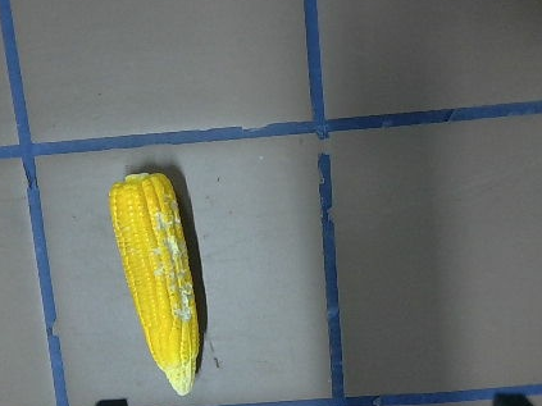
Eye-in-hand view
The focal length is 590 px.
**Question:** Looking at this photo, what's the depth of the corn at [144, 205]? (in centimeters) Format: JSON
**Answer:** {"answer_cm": 44.0}

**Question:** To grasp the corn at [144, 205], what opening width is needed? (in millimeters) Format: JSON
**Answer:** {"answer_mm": 48}

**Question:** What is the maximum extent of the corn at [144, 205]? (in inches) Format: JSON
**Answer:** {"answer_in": 7.3}

